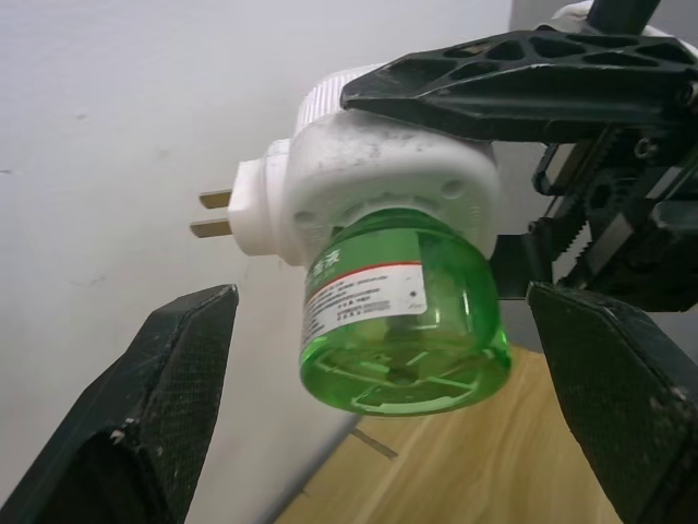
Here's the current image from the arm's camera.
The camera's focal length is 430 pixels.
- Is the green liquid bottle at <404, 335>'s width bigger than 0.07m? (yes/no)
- No.
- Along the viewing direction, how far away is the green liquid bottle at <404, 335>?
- 7.7cm.
